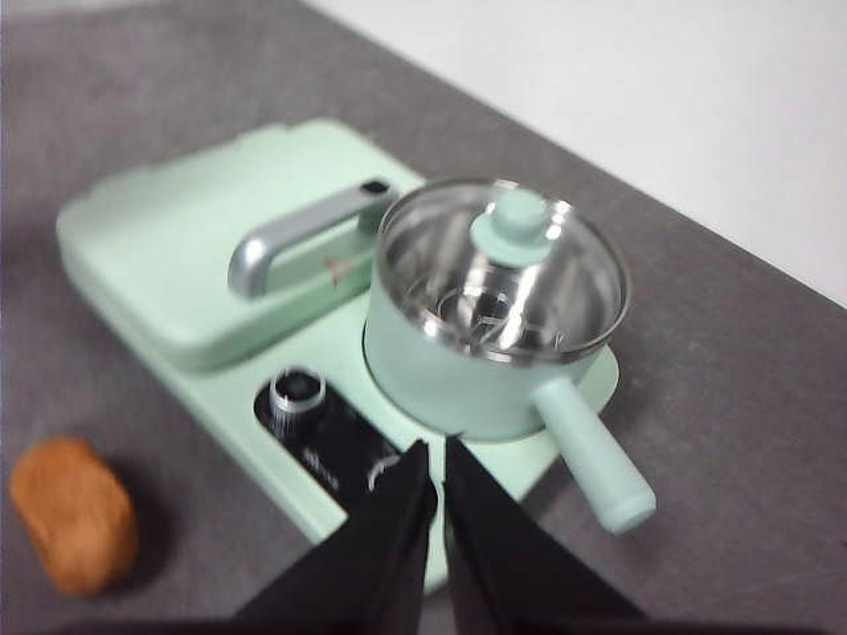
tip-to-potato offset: left: 190 mm, down: 139 mm, forward: 152 mm
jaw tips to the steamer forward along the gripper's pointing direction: 194 mm
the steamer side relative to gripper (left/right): right
